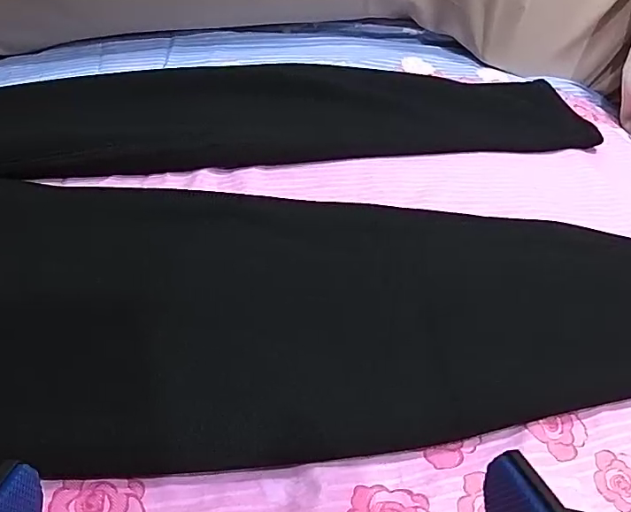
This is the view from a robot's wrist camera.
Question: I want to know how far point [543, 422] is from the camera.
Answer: around 20.3 cm

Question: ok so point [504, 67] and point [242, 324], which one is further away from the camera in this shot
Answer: point [504, 67]

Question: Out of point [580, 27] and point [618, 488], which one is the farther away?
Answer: point [580, 27]

